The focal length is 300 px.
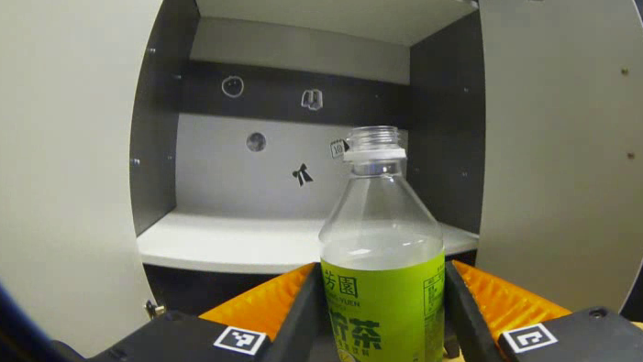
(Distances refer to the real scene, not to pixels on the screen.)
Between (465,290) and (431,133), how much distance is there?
490 millimetres

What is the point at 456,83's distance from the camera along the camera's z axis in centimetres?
45.6

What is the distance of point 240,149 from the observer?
1.871ft

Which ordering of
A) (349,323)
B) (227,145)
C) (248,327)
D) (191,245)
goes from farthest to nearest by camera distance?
(227,145) > (191,245) > (349,323) > (248,327)

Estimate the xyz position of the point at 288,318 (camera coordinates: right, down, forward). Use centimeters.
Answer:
(-1.5, 6.0, 10.1)

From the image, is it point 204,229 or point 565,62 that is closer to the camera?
point 565,62

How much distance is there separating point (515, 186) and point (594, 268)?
0.565ft

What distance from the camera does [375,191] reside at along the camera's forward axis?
0.130m

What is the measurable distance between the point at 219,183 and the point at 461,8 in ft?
1.964

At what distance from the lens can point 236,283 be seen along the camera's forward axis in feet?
1.902

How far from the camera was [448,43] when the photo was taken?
46.6 centimetres

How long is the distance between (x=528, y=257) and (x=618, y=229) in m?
0.138

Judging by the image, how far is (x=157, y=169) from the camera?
429mm

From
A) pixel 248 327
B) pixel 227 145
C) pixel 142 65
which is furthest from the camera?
pixel 227 145

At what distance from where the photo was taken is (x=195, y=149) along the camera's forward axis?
1.815ft

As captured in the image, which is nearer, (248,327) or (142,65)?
(248,327)

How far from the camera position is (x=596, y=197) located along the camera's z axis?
21.0 centimetres

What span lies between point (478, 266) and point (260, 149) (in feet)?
1.517

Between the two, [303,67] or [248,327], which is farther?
[303,67]

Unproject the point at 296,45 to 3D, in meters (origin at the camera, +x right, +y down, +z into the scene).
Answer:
(-0.063, -0.317, 0.555)

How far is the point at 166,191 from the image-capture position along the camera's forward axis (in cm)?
48.8

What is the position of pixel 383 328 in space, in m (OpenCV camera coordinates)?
(0.022, 0.075, 0.113)

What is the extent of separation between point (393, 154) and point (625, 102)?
27.1 cm
